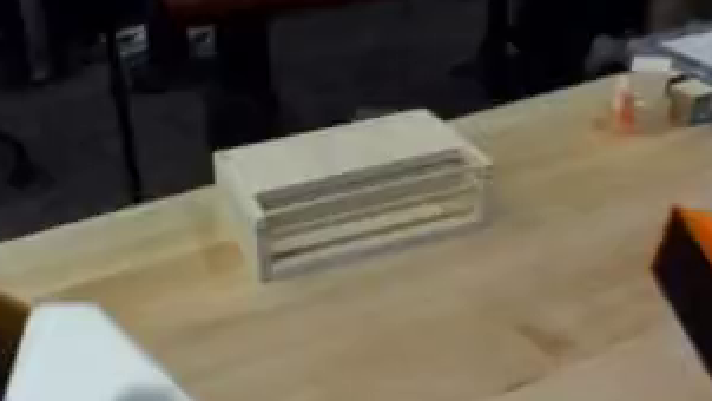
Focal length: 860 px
How far into the scene is pixel [140, 137], counting from the camera? Measure in feet. Just the number.
=> 9.0
Tell which is farther away: pixel [57, 218] or pixel [465, 229].
=> pixel [57, 218]
With pixel [220, 97] as zero, what's the depth of pixel [206, 60]? Measure in feet. Just the number.
=> 4.6
Let me check the distance from pixel [74, 149] to pixel [140, 137]. Measure in feet. Just the number.
=> 0.7
